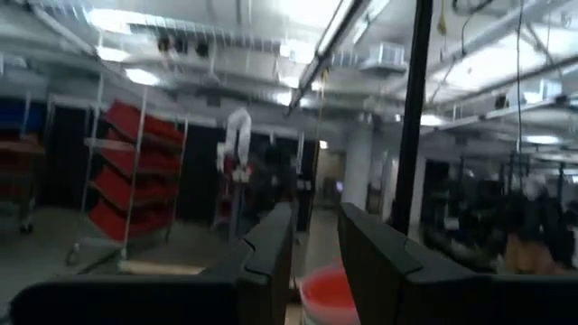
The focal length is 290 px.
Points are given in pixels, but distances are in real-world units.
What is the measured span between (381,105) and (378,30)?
1.467 metres

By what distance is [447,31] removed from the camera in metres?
3.039

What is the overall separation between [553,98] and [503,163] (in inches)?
46.41

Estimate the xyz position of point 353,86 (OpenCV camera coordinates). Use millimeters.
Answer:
(964, -1227, 4511)

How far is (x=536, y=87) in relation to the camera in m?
3.690

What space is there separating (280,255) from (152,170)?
343.4 centimetres

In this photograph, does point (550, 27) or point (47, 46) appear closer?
point (550, 27)

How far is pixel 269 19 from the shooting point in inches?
136.94

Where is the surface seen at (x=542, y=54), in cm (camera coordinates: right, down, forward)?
(273.9, -121.2, 315.4)

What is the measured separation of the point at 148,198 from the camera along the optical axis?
122.95 inches

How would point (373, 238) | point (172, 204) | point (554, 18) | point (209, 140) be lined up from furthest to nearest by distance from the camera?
1. point (209, 140)
2. point (172, 204)
3. point (554, 18)
4. point (373, 238)

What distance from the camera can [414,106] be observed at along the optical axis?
0.790 m

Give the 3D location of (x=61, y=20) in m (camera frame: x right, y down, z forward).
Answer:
(-2.781, -1.764, 3.508)

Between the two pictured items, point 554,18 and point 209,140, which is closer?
point 554,18

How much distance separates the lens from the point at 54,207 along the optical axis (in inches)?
154.41

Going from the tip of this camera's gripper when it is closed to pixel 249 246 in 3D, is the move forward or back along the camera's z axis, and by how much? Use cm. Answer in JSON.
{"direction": "back", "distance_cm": 3.9}

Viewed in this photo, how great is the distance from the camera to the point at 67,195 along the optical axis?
3946 mm

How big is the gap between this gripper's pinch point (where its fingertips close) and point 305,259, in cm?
367.4

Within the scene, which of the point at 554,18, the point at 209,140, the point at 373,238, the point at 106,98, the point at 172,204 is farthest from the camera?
the point at 209,140

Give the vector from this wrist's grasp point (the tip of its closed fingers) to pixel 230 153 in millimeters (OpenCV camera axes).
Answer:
(-591, -140, 2704)

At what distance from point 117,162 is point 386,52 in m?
3.292

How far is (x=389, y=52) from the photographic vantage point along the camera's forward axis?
12.010ft

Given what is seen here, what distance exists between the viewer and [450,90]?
3996 mm

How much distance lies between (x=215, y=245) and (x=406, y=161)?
3393mm

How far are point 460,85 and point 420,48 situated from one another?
369.5 cm

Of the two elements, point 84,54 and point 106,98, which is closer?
point 106,98

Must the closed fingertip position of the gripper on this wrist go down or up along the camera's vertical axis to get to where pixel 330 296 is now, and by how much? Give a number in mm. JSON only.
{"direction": "down", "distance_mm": 217}
